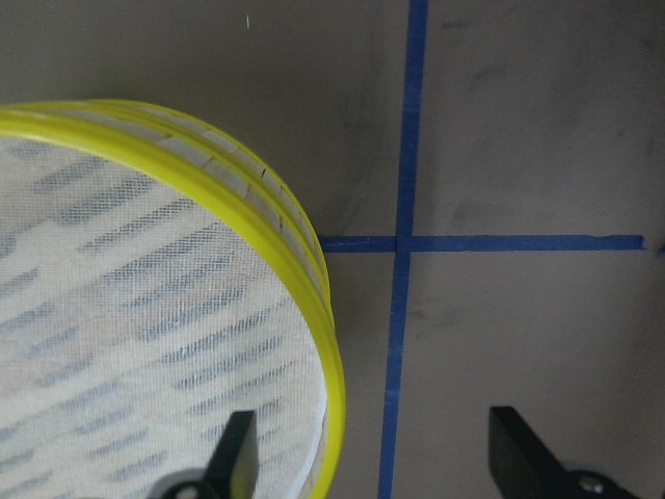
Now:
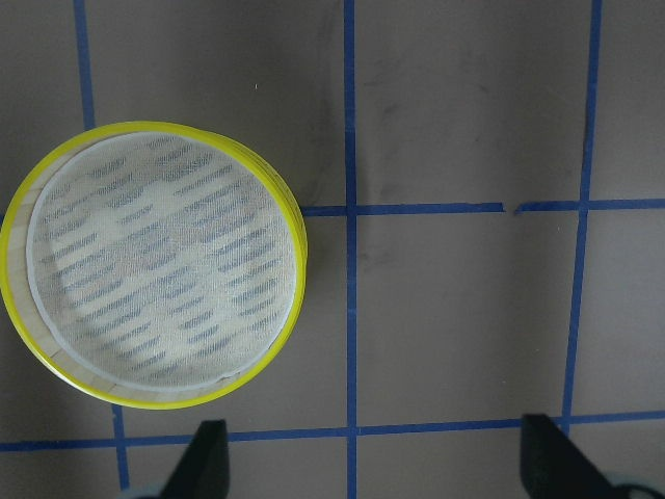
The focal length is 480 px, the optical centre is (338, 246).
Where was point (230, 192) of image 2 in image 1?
[193, 249]
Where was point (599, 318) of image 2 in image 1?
out of view
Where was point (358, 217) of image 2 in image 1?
[414, 255]
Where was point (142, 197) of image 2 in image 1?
[15, 254]
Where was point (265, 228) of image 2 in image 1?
[263, 315]
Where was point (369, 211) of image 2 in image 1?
[432, 246]
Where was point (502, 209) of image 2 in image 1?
[641, 246]
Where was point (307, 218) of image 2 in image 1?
[330, 257]
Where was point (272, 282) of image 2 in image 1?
[276, 407]
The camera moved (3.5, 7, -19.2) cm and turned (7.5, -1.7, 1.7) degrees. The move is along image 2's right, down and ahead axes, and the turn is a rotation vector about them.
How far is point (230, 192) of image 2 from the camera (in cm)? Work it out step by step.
Match in image 1: (193, 249)
Lens distortion: small
With the camera's turn undone = (193, 249) rotated by (-7.5, 1.7, -1.7) degrees = (208, 316)
Disparity in y = 316 - 192 = 124 px
Pixels from centre = 316 - 246 = 70 px
Depth = (focal length × move down - pixels from centre × move ahead) / disparity = (480 × 7 - 70 × (-19.2)) / 124 = (3360 - (-1344)) / 124 = 4704 / 124 = 37.9 cm
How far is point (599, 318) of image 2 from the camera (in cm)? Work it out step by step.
Match in image 1: out of view, so can't triangulate
Depth by eye ≈ 51.4 cm
